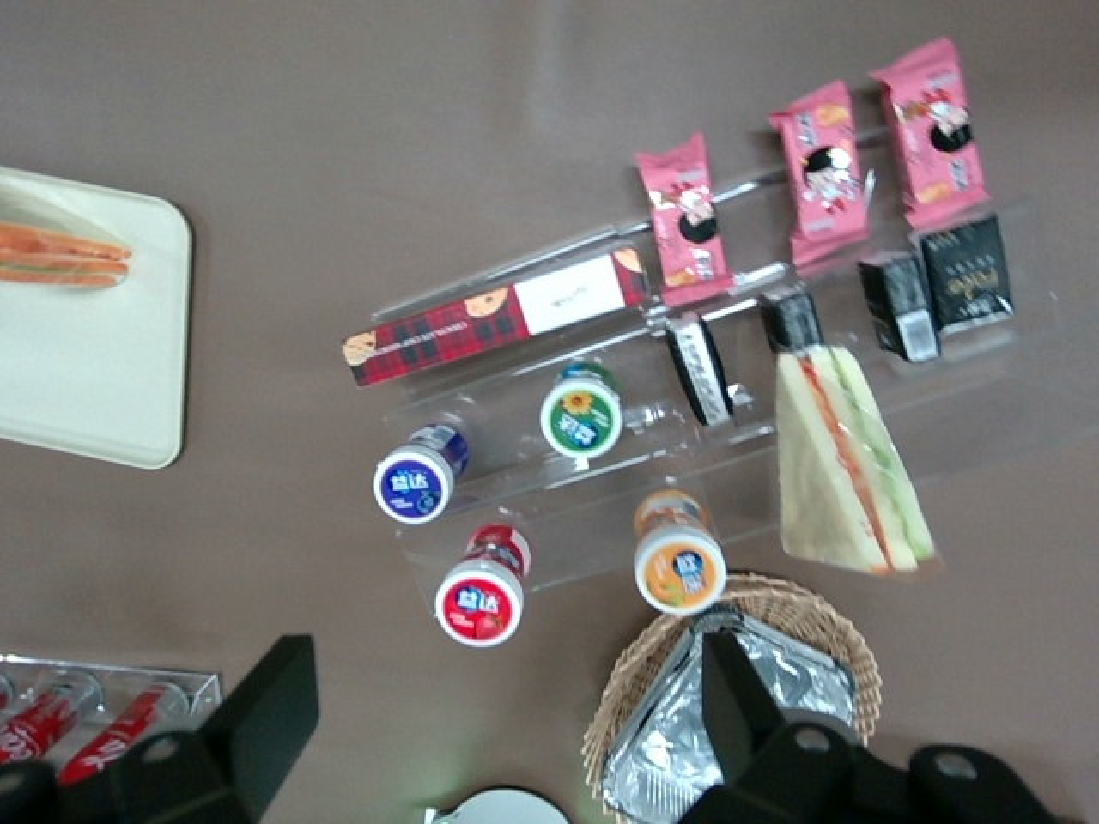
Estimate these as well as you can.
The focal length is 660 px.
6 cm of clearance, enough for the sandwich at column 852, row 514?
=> no
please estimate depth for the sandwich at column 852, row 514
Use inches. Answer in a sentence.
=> In this image, the depth of the sandwich at column 852, row 514 is roughly 15 in.
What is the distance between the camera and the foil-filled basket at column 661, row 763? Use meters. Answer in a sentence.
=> Seen from the camera, the foil-filled basket at column 661, row 763 lies at a depth of 0.61 m.
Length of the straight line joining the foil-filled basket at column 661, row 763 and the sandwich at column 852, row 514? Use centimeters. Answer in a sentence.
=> The foil-filled basket at column 661, row 763 and the sandwich at column 852, row 514 are 36 cm apart.
